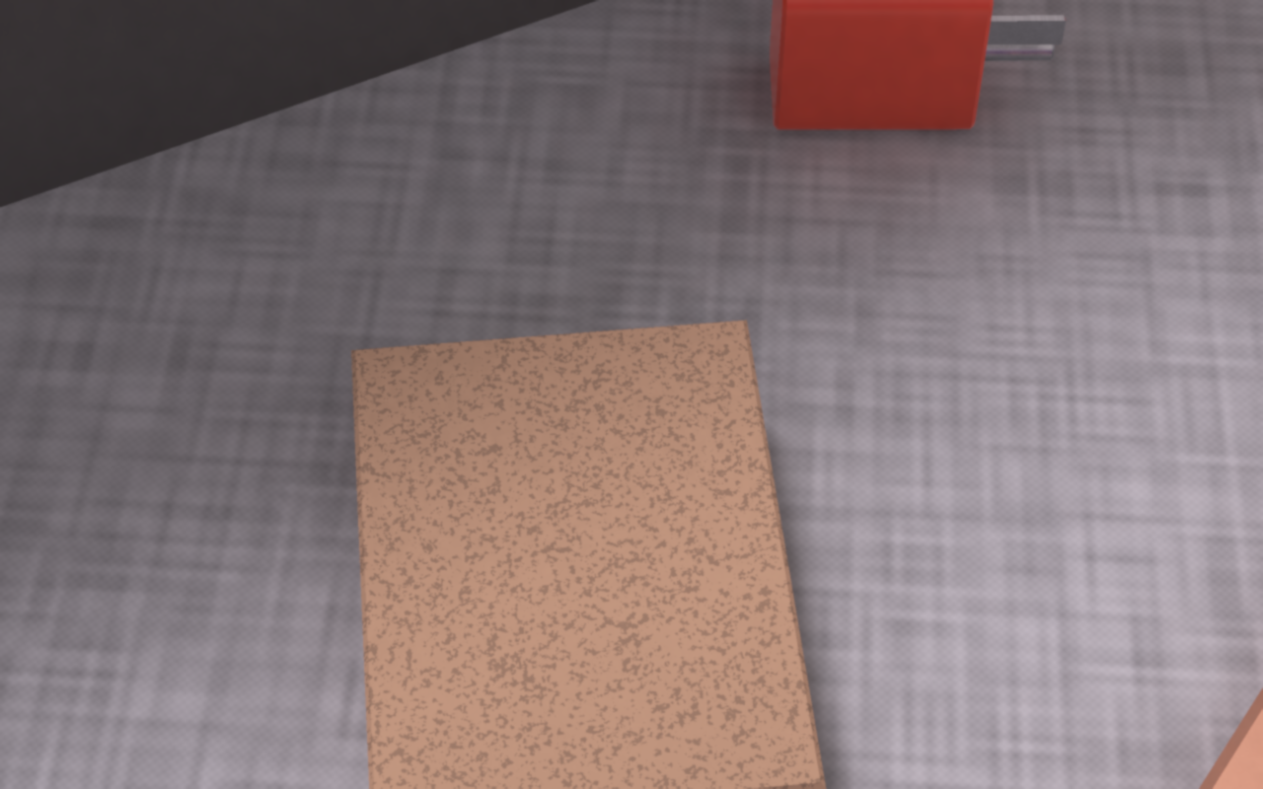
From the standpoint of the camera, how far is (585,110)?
0.502 m

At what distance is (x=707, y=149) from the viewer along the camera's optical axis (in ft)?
1.626

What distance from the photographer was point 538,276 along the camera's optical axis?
475mm

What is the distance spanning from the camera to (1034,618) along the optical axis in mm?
427

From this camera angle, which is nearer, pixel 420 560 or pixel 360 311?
pixel 420 560

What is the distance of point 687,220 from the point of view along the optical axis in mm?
484

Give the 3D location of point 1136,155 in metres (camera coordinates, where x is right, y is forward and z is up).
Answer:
(0.100, 0.495, 0.047)

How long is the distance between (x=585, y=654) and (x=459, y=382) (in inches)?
2.33

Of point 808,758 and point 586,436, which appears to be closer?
point 808,758

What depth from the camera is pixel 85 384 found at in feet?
1.504

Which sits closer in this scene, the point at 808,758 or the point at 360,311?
the point at 808,758

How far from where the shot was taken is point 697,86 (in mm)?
506

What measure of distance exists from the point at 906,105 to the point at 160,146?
0.483 feet

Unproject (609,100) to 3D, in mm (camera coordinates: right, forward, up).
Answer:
(-4, 504, 59)

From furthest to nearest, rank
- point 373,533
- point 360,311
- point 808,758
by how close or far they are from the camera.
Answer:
point 360,311
point 373,533
point 808,758

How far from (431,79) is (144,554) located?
0.411 feet

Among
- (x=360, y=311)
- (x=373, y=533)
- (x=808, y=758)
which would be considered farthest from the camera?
(x=360, y=311)

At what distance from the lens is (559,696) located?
0.388m

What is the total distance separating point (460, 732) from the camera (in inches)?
15.12

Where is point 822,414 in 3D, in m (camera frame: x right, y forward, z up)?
(0.035, 0.454, -0.004)

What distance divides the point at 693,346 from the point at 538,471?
0.123ft

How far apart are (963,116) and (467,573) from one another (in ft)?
0.504

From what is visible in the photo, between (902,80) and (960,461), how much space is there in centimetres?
8.2
